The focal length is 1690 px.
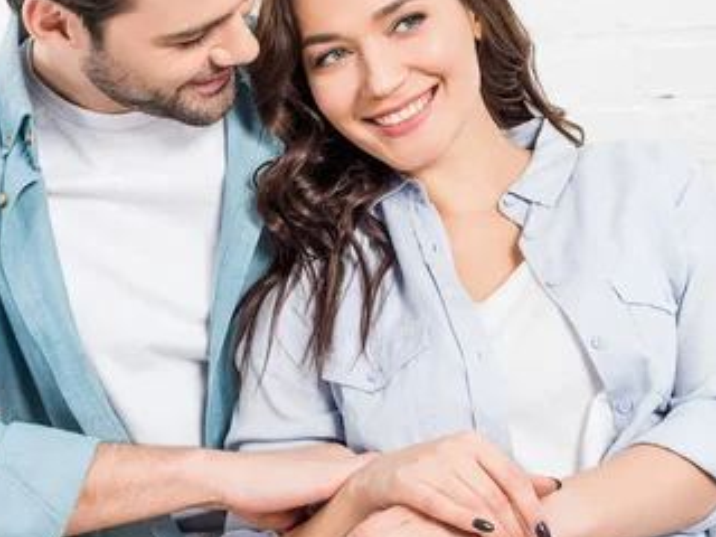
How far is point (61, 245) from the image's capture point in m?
1.83

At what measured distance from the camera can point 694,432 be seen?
165 cm

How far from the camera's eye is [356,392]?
68.8 inches

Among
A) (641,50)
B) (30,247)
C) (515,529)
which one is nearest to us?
(515,529)

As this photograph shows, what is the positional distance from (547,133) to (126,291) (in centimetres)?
50

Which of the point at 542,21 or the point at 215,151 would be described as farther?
the point at 542,21

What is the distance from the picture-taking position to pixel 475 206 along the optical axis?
6.08ft

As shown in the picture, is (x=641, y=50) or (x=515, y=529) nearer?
(x=515, y=529)

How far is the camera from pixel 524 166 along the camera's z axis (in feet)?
6.22

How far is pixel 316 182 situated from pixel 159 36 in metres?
0.25

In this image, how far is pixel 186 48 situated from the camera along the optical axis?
176 centimetres

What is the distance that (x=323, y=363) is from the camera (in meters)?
1.76

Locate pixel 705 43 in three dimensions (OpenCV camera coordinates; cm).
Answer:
(53, -34, 253)

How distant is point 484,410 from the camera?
5.62 ft

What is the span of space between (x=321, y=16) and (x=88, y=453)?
0.51 meters

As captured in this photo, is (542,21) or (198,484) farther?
(542,21)

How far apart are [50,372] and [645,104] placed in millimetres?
1160

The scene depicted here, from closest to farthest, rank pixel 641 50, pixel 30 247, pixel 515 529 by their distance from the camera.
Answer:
pixel 515 529 → pixel 30 247 → pixel 641 50

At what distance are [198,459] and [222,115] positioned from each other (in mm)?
391

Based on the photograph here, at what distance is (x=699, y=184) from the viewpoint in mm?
1826

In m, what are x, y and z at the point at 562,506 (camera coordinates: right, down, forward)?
(0.19, 0.22, 1.57)

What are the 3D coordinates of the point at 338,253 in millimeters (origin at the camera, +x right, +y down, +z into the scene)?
(-20, -16, 1820)

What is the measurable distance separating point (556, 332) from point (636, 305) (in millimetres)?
88
